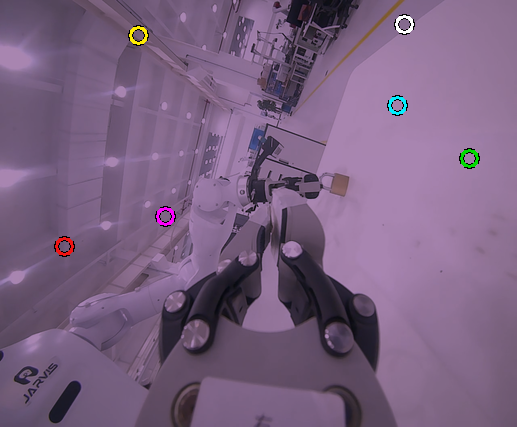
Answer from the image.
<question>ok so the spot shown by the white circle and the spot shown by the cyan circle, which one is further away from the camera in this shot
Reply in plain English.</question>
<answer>Out of the spot shown by the white circle and the spot shown by the cyan circle, the one further from the camera is the spot shown by the white circle.</answer>
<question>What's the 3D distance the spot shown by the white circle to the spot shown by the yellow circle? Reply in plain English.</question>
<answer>The distance of the spot shown by the white circle from the spot shown by the yellow circle is about 13.0 feet.</answer>
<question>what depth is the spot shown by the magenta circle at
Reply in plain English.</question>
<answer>The spot shown by the magenta circle is at a depth of 20.4 feet.</answer>
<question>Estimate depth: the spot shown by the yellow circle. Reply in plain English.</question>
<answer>The camera is separated from the spot shown by the yellow circle by 10.1 feet.</answer>
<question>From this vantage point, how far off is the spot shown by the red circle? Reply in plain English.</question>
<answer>The estimated depth of the spot shown by the red circle from the camera is 10.5 feet.</answer>
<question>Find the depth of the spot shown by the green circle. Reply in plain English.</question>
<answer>The z-distance from the camera to the spot shown by the green circle is 0.6 feet.</answer>
